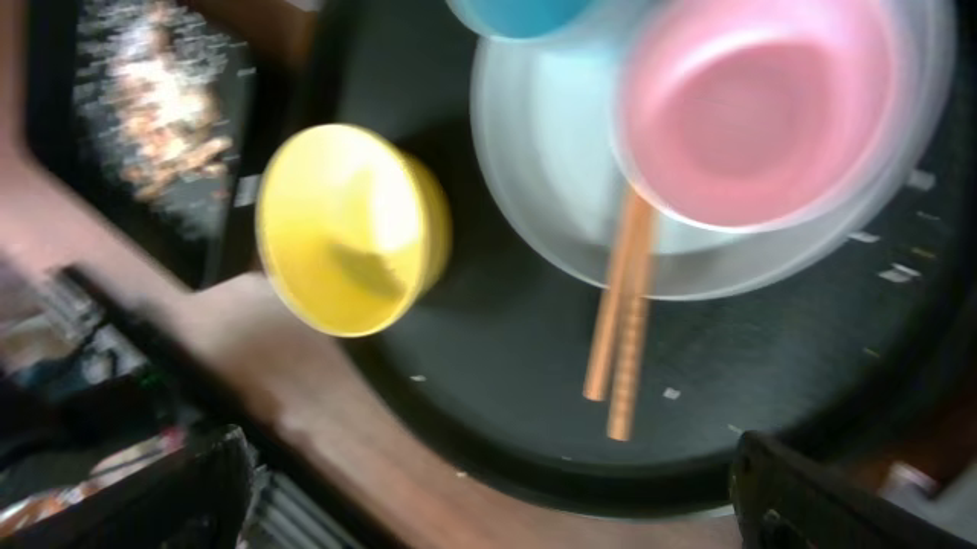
[INFO] the light-blue cup at [554, 23] sideways correction: right 2 cm
[INFO] gripper lateral delta to the pink cup at [760, 92]: right 12 cm
[INFO] end effector advance needed to reach the light-blue cup at [554, 23]: 12 cm
[INFO] the pink cup at [760, 92] distance from viewpoint: 22 cm
